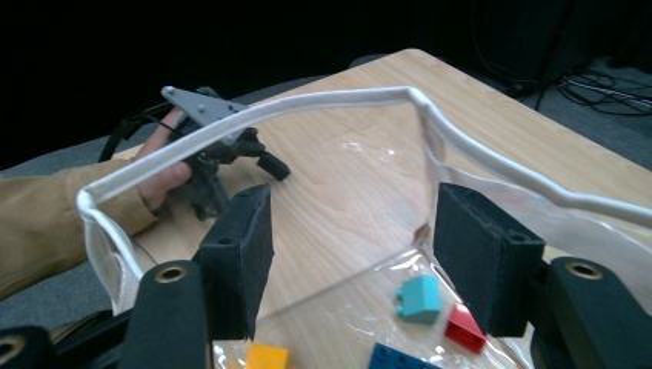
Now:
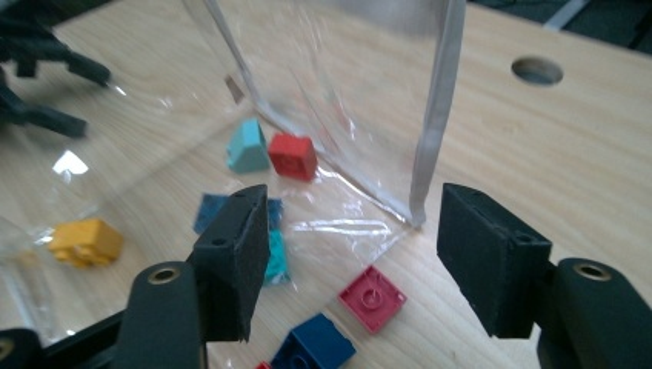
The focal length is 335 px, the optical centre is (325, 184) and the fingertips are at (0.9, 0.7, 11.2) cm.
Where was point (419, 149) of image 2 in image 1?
out of view
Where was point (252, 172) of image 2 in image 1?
[417, 324]
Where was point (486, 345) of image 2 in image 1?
out of view
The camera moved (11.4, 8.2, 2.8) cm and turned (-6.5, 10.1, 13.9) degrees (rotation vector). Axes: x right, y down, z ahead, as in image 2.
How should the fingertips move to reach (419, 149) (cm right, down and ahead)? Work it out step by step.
Match in image 1: out of view, so can't triangulate
Depth by eye: about 17.1 cm
Right of the camera = (x - centre x) * depth / focal length = (419 - 325) * 17.1 / 335 = 4.8 cm
Down from the camera = (y - centre y) * depth / focal length = (149 - 184) * 17.1 / 335 = -1.8 cm
Offset = (right, down, depth) - fingertips = (4.8, -1.8, 17.1) - (0.9, 0.7, 11.2) = (3.9, -2.5, 5.9) cm
Is that point where the fingertips would close? no
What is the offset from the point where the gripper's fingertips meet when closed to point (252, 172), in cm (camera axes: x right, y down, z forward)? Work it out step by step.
Match in image 1: (417, 324)
Lens distortion: small
With the camera's turn undone = (417, 324) rotated by (6.5, -10.1, -13.9) degrees = (378, 260)
Shift in x = 378 - 252 = 126 px
Pixels from centre = 378 - 325 = 53 px
Depth = (focal length * move right - pixels from centre * move ahead) / shift = (335 * 11.4 - 53 * 2.8) / 126 = (3819 - 148.4) / 126 = 3670.6 / 126 = 29.1 cm
Right of the camera = (x - centre x) * depth / focal length = (252 - 325) * 29.1 / 335 = -6.3 cm
Down from the camera = (y - centre y) * depth / focal length = (172 - 184) * 29.1 / 335 = -1.0 cm
Offset = (right, down, depth) - fingertips = (-6.3, -1.0, 29.1) - (0.9, 0.7, 11.2) = (-7.2, -1.7, 17.9) cm
Is that point where the fingertips would close? no
